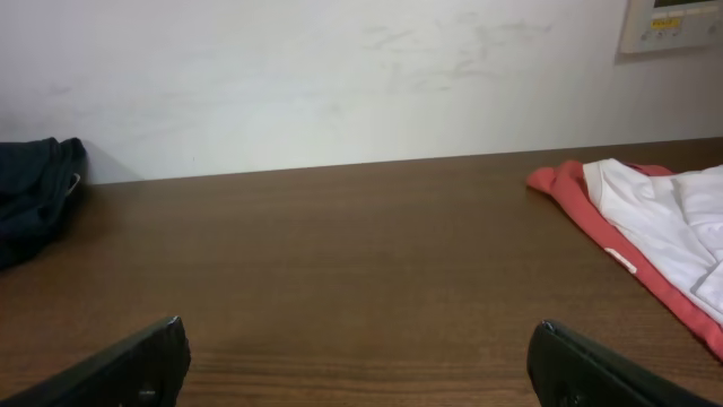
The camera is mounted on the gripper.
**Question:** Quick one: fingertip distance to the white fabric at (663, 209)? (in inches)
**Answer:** 16.6 in.

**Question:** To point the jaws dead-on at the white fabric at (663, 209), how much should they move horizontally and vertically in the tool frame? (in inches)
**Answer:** 12.3 in right, 3.6 in down.

